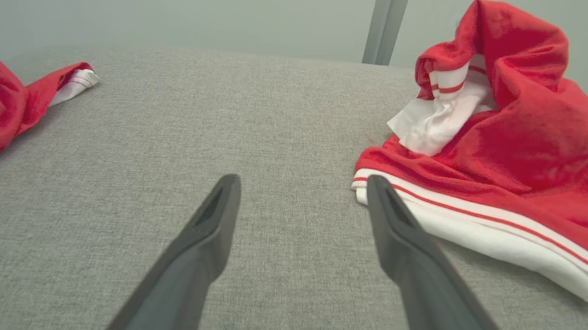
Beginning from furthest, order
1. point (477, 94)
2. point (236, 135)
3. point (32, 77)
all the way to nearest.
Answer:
point (32, 77) > point (236, 135) > point (477, 94)

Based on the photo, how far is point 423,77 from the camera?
0.753ft

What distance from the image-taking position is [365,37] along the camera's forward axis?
0.696 metres

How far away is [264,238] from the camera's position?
185mm

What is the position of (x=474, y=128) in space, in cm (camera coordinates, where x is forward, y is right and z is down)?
(19.4, 11.2, -2.3)

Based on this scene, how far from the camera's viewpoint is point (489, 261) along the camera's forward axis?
0.186 meters

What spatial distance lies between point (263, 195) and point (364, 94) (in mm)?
179

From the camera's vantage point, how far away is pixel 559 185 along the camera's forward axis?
0.688 ft

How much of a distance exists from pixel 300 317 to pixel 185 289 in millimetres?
104

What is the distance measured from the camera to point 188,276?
0.070 metres

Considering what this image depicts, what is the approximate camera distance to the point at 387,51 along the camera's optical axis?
0.727 m

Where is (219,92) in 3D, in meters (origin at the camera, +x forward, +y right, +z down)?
(0.305, -0.072, -0.070)

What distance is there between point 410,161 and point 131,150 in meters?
0.198

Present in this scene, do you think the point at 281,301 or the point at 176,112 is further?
the point at 176,112

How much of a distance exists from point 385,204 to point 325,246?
0.101m

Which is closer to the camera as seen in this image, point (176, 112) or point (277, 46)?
point (176, 112)

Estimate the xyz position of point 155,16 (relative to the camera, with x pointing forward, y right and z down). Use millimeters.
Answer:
(658, -289, -313)

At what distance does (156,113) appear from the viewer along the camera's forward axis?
0.883 ft

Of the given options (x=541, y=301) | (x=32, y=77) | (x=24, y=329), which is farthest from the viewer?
(x=32, y=77)

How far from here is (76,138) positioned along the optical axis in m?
0.236

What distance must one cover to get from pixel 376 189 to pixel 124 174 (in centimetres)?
18.1

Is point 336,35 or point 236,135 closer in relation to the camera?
point 236,135

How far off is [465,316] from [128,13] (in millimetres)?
785
